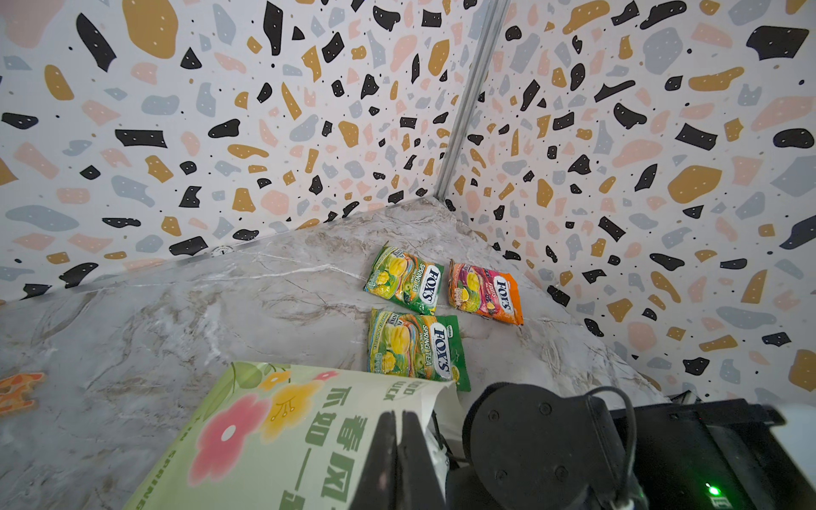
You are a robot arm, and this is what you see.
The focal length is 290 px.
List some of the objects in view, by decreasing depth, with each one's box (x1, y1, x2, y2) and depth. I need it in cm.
orange candy packet: [449, 260, 523, 325]; 58.5 cm
green candy packet: [364, 244, 444, 315]; 56.0 cm
green candy packet: [368, 309, 471, 392]; 47.4 cm

